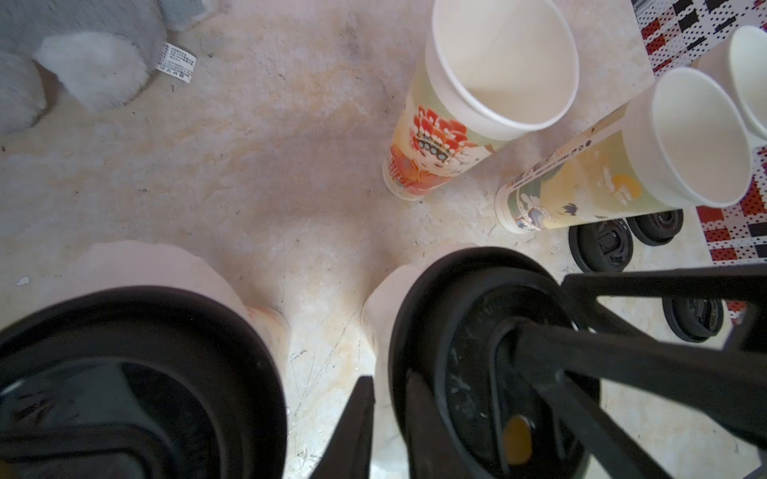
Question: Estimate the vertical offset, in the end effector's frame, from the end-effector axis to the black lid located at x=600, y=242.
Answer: down: 6.8 cm

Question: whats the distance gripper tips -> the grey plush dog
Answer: approximately 30.1 cm

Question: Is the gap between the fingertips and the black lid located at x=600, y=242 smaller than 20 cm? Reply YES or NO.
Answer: NO

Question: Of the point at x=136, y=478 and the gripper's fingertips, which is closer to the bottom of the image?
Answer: the point at x=136, y=478

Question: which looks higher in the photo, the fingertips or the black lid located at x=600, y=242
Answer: the black lid located at x=600, y=242

